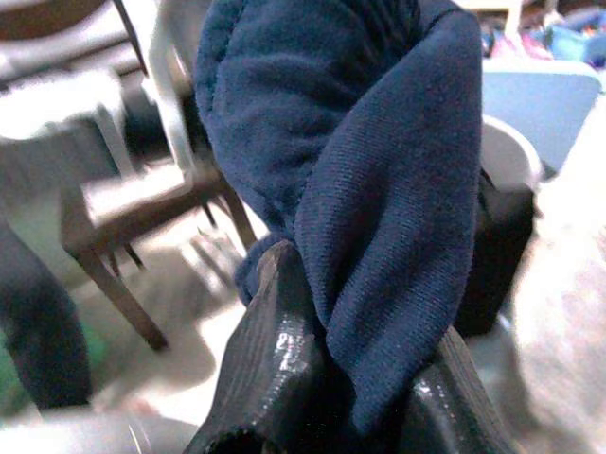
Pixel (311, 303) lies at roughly 6.4 cm from the camera.
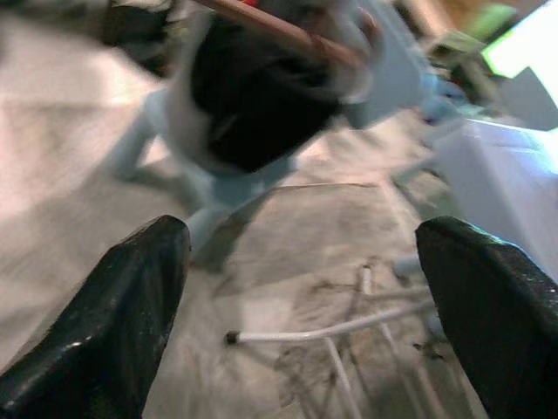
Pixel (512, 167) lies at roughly 32.3 cm from the camera.
